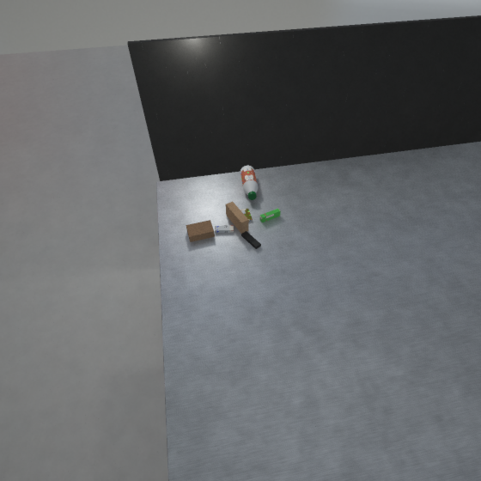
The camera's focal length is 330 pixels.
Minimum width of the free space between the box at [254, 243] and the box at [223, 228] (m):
0.03
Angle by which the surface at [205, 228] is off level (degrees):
1
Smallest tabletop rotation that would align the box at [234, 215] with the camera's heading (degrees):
31
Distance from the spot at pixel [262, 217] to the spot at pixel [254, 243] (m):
0.11
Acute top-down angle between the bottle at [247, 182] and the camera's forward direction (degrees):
6
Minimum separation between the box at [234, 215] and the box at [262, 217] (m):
0.06
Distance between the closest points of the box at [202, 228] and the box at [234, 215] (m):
0.07
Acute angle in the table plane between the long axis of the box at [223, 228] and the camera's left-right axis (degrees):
2
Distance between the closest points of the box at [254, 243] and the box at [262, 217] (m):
0.07
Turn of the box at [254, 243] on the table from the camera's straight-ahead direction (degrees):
38
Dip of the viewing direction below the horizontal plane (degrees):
49
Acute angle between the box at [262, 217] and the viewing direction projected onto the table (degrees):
64
